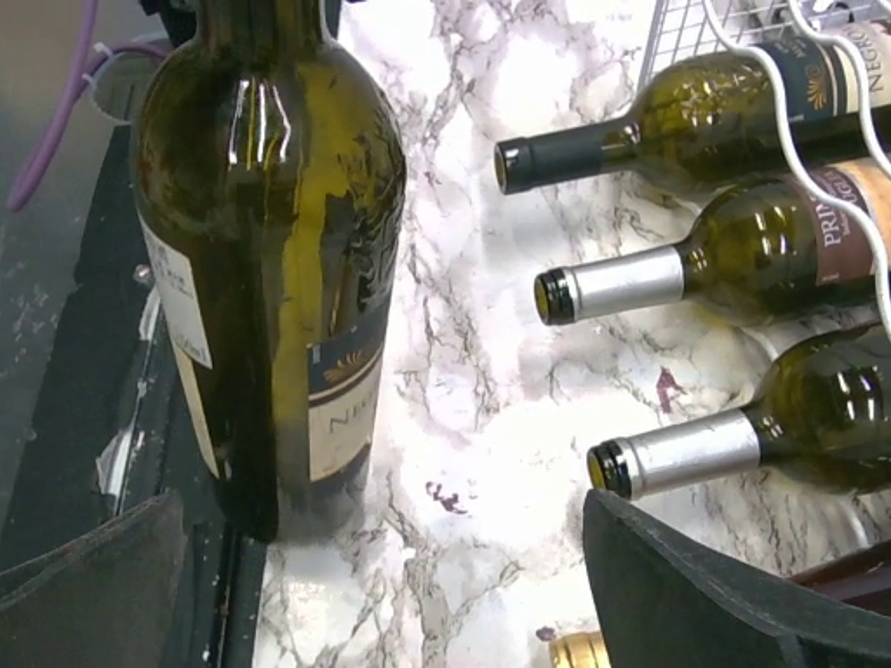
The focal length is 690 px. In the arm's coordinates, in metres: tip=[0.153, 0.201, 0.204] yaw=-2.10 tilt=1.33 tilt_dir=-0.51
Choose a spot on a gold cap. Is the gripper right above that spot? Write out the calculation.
Gold cap: pixel (582, 665)
Where the gripper would land: (423, 644)
Offset right in the image: about 0.065 m
Offset up in the image: about -0.015 m
Image right, in the arm's axes = (cos(yaw), sin(yaw)) = (cos(-2.10), sin(-2.10)) = (-0.505, -0.863)
Image up, in the arm's axes = (-sin(yaw), cos(yaw)) = (0.863, -0.505)
Move = offset right * image right + offset up * image up = 0.065 * (-0.505, -0.863) + (-0.015) * (0.863, -0.505) = (-0.046, -0.049) m
New position = tip + move = (0.153, 0.201) + (-0.046, -0.049) = (0.107, 0.152) m
Distance to move = sqrt((-0.046)^2 + (-0.049)^2) = 0.067 m
Lined up (within 0.02 m)? 0.067 >= 0.02, so no
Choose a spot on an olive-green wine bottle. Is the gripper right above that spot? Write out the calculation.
Olive-green wine bottle: pixel (268, 164)
Where the gripper would land: (423, 644)
Offset right in the image: about -0.024 m
Offset up in the image: about 0.075 m
Image right, in the arm's axes = (cos(yaw), sin(yaw)) = (cos(-2.10), sin(-2.10)) = (-0.505, -0.863)
Image up, in the arm's axes = (-sin(yaw), cos(yaw)) = (0.863, -0.505)
Move = offset right * image right + offset up * image up = -0.024 * (-0.505, -0.863) + 0.075 * (0.863, -0.505) = (0.077, -0.017) m
New position = tip + move = (0.153, 0.201) + (0.077, -0.017) = (0.230, 0.184) m
Distance to move = sqrt(0.077^2 + (-0.017)^2) = 0.079 m
Lined up (within 0.02 m)? 0.079 >= 0.02, so no
